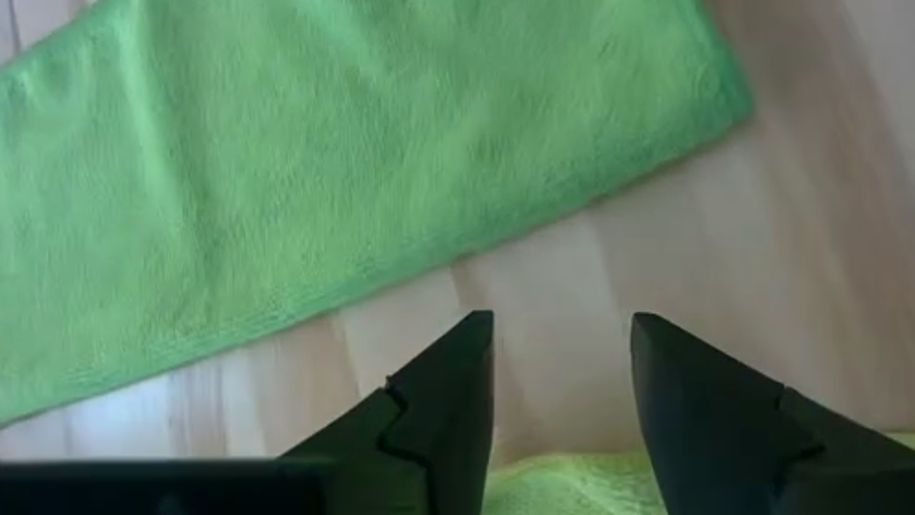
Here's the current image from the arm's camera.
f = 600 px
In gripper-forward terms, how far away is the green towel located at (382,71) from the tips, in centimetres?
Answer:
10.5 centimetres.
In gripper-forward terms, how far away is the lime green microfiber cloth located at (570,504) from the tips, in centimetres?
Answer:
1.8 centimetres.
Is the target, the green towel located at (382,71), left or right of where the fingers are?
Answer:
Left.
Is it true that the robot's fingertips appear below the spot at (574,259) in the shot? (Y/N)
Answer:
Y.
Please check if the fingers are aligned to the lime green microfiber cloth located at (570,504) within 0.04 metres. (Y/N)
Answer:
N.
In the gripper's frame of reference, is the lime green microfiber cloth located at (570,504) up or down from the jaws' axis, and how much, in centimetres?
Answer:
Down 5.8 centimetres.
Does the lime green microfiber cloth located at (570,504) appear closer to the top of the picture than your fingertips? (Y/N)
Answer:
N.
